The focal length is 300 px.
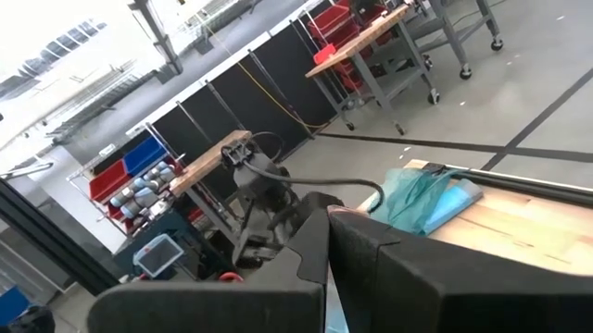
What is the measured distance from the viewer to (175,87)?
181.40 inches

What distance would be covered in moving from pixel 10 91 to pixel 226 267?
3.310 meters

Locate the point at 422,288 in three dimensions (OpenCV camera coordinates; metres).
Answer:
(0.020, 0.019, 0.047)

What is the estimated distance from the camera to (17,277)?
3.945m

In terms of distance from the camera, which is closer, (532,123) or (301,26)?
(532,123)

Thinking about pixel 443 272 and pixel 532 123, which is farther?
pixel 532 123

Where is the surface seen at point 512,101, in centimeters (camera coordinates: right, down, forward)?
(169.4, -53.1, 232.6)

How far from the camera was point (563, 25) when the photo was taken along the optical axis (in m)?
2.766

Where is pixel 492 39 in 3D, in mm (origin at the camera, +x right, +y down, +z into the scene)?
(2324, -1543, 3523)

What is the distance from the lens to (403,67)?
3625 mm

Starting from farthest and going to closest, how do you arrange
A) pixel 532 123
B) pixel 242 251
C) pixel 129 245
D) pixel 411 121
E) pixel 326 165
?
pixel 326 165 > pixel 411 121 > pixel 129 245 > pixel 532 123 > pixel 242 251

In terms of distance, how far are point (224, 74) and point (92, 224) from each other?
117.84 inches

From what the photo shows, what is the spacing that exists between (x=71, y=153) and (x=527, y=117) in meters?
5.540

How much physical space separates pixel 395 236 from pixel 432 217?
63.7 cm

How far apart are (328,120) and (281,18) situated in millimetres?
1769

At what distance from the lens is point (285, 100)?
183.23 inches

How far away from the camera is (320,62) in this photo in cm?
405.2

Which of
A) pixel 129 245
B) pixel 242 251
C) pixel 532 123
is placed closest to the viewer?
pixel 242 251

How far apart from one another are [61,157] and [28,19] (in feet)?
6.765

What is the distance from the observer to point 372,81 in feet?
10.038

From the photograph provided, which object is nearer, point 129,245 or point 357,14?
point 129,245

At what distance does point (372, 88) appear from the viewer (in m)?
3.081

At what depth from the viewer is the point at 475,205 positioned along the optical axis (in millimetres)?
620
